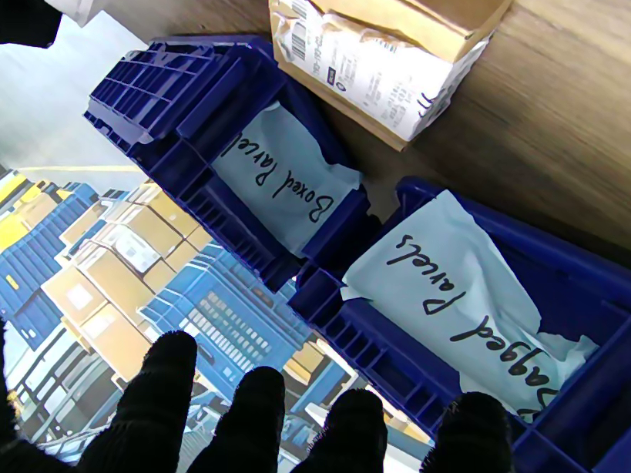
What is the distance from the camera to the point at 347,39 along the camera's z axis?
213mm

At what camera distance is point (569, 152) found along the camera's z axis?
0.762ft

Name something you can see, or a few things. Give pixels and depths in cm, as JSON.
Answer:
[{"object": "crumpled label", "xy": [382, 46], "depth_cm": 20.3}]

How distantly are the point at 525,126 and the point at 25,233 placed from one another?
2.143 ft

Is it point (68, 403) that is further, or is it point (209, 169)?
point (68, 403)

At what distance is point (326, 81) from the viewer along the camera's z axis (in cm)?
26.0

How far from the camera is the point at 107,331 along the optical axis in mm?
527

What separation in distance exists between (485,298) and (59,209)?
603mm

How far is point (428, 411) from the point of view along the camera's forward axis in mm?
253

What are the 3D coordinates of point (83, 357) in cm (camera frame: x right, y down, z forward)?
(-30.8, 16.3, 51.2)

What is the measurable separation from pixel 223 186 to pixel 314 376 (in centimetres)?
30.1

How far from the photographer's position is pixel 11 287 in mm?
547

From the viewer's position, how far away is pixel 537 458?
222 mm

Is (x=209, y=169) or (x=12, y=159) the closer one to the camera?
(x=209, y=169)

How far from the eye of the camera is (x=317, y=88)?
0.275 meters

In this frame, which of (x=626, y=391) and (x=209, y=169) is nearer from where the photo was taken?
(x=626, y=391)

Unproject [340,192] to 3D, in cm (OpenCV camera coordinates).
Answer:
(2.1, -4.1, 40.3)

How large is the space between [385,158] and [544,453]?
8.91 inches
